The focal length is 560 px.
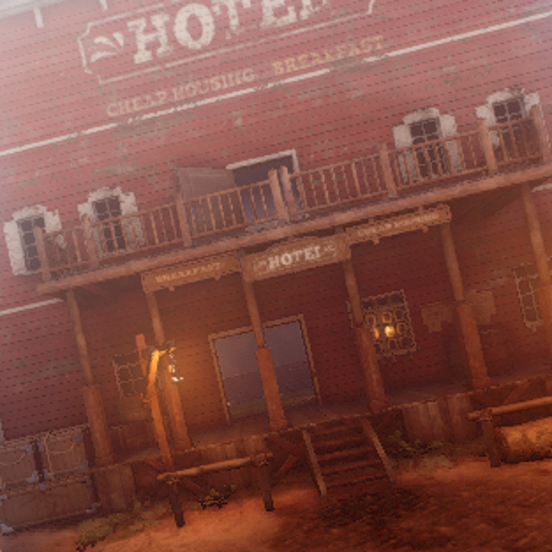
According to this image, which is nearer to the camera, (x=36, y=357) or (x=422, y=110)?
(x=36, y=357)

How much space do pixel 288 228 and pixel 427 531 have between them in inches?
242

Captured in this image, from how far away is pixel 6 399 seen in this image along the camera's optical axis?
1349 centimetres

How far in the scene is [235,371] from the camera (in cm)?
2562

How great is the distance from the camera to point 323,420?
11.0 m

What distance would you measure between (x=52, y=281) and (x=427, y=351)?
893cm

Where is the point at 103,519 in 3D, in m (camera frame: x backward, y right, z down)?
(-9.93, -3.30, 4.66)

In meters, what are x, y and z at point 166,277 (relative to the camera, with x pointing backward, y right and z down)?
(-10.93, -2.16, 0.08)

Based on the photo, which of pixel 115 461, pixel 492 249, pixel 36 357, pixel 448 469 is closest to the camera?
pixel 448 469

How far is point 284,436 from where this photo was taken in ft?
36.5

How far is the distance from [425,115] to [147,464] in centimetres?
1059

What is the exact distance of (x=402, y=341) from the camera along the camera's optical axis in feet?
47.1

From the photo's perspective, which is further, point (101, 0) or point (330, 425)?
point (101, 0)

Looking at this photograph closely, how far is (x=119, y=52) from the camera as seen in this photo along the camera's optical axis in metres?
15.0

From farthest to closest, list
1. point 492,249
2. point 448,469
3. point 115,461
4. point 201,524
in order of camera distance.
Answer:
point 492,249 → point 115,461 → point 448,469 → point 201,524

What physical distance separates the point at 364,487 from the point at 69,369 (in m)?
8.16

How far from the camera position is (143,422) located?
1281cm

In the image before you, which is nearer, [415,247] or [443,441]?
[443,441]

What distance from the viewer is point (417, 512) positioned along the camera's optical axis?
7499mm

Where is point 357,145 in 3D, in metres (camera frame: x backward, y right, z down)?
(-14.86, 1.88, -3.06)

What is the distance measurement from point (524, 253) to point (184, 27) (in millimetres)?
10054

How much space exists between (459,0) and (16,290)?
1300 centimetres

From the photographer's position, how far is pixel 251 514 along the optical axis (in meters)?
8.76
